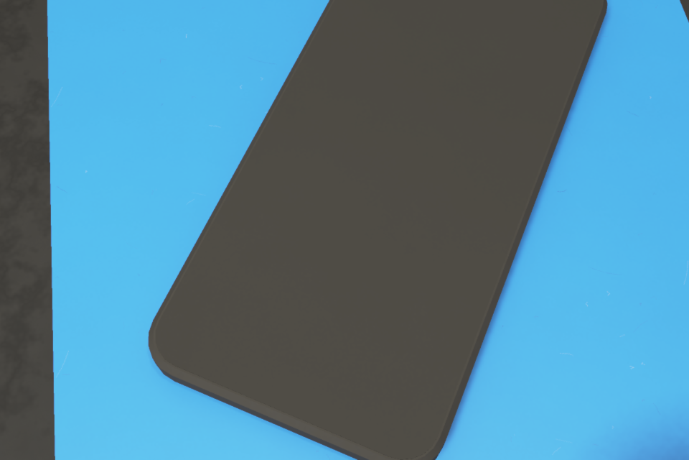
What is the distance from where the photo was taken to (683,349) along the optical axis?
0.734 feet

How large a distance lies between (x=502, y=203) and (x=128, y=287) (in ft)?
0.32

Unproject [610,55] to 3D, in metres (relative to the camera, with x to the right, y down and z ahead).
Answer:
(0.077, -0.050, 0.263)

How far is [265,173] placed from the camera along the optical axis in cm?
23.6

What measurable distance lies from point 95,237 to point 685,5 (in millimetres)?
748

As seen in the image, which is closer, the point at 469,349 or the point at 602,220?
the point at 469,349

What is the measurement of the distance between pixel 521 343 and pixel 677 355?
38 mm

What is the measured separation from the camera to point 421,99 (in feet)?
0.81

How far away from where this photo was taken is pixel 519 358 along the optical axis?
0.730 ft

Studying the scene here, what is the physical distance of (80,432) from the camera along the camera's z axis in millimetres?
214

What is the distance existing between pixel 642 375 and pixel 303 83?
0.12 meters

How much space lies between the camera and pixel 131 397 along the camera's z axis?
0.22 metres

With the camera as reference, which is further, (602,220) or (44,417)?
(44,417)

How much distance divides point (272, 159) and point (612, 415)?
0.10 m

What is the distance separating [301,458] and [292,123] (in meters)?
0.09

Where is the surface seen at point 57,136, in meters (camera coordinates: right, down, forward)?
(-0.078, -0.025, 0.250)

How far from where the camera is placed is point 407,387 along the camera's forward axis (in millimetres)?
211

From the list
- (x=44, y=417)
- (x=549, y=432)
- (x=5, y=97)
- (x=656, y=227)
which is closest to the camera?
(x=549, y=432)

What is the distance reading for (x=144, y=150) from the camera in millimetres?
248

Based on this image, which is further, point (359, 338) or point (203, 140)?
point (203, 140)

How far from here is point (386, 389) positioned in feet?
0.69

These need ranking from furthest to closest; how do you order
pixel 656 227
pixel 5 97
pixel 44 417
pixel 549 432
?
pixel 5 97 > pixel 44 417 > pixel 656 227 > pixel 549 432

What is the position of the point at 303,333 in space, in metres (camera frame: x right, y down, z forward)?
(-0.010, 0.024, 0.216)
